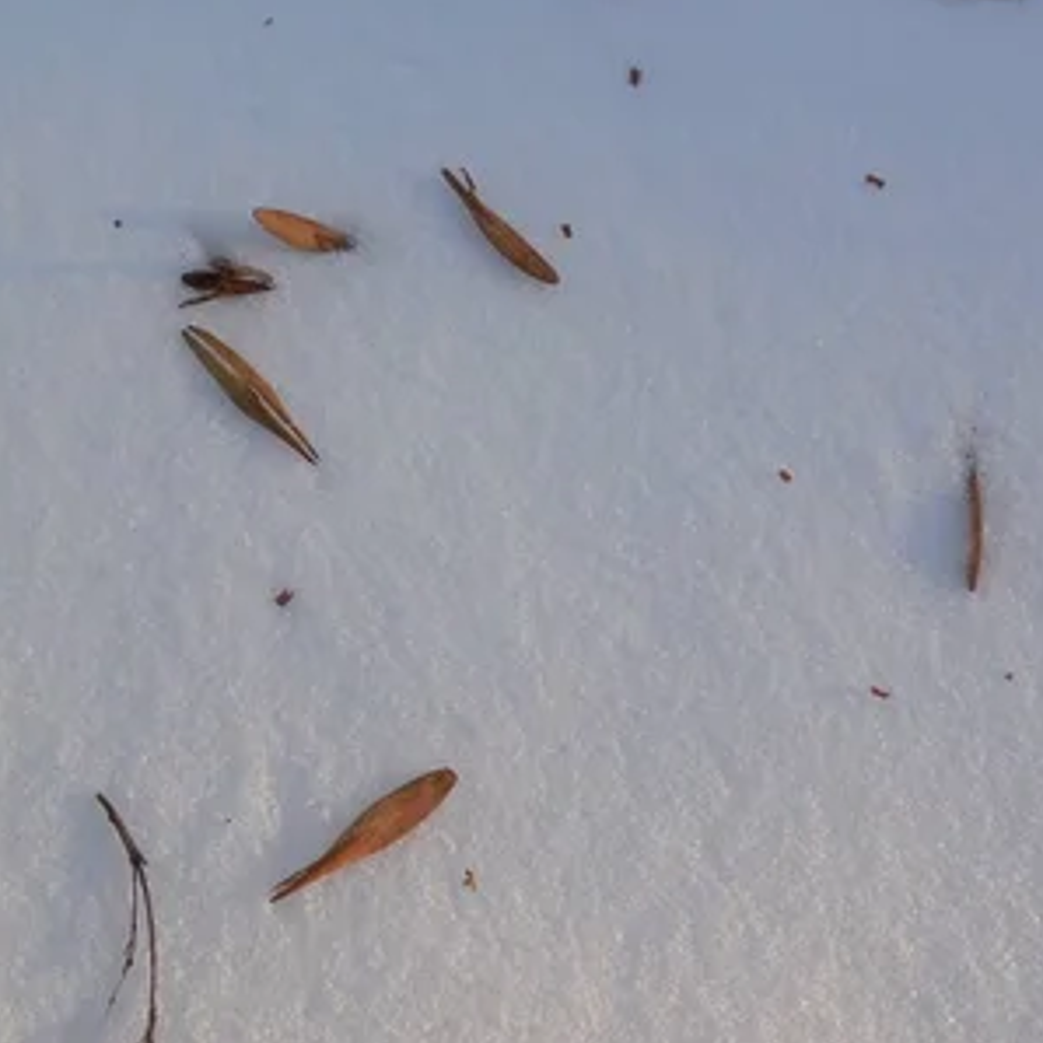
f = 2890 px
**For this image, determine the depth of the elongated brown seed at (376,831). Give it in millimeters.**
Its depth is about 469 mm.

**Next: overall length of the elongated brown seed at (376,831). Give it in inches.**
Around 1.4 in, longest side.

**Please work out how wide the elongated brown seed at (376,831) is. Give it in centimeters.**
I'd estimate 0.6 cm.

